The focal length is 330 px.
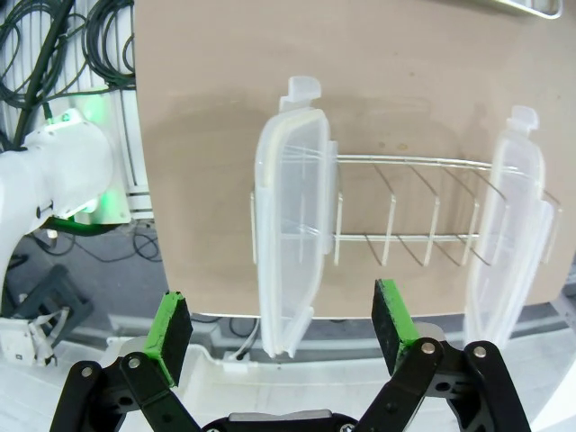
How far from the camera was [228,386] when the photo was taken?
145.5cm

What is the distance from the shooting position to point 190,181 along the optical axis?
355mm

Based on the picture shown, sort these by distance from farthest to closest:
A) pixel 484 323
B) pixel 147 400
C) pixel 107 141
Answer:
pixel 107 141
pixel 484 323
pixel 147 400

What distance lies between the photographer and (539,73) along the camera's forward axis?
0.279m

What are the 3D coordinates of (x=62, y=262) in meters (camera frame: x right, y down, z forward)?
(-1.341, 0.237, 1.578)

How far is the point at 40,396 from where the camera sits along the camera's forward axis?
126.3 centimetres

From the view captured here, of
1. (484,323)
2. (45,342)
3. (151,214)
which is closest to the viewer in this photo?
(484,323)

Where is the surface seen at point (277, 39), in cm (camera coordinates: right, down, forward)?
(-1.4, -18.4, 29.4)

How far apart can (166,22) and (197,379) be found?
1565mm

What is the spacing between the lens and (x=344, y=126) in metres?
0.324

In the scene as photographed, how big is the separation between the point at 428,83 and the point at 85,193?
19.77 inches

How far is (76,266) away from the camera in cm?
158.1

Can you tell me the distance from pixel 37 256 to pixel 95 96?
5.628ft

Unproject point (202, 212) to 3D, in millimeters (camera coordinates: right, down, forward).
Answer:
(-102, -10, 368)

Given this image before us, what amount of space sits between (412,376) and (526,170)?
0.204 meters

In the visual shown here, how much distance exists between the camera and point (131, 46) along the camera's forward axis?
0.413m

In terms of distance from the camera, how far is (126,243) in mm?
1505

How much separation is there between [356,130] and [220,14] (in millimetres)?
189

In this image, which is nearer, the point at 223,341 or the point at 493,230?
the point at 493,230

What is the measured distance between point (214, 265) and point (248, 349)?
137.7 cm

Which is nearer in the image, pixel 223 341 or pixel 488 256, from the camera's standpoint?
pixel 488 256

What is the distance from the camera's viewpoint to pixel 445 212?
0.350 m

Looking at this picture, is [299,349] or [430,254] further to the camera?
[299,349]
